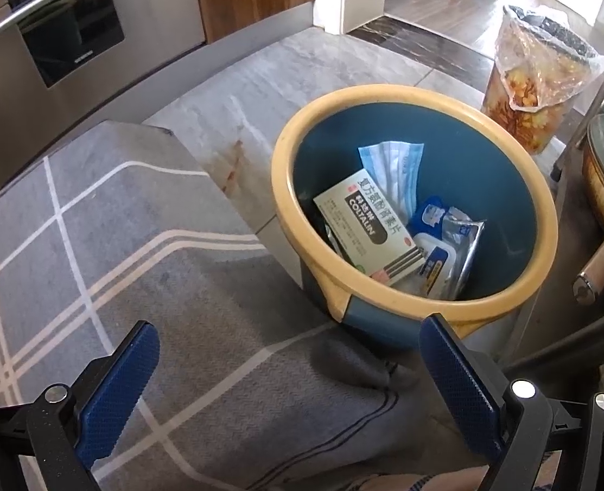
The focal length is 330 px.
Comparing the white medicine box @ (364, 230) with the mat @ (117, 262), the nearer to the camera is the mat.
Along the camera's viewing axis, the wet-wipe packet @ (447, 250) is three hundred sixty-four millimetres out.
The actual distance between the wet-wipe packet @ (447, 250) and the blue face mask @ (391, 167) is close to one hundred seventeen millimetres.
